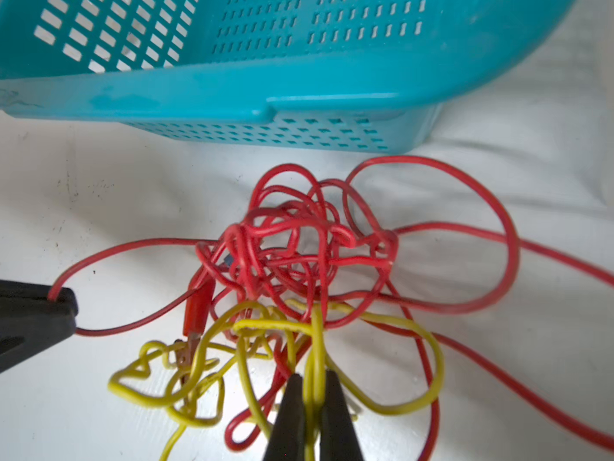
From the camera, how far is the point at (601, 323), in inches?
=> 4.6 in
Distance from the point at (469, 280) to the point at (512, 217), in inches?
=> 1.4 in
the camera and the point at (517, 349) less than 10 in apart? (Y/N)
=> Y
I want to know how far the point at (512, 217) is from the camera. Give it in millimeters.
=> 136 mm
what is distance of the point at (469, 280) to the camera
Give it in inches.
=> 5.4 in
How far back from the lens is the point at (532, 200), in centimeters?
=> 13.4 cm
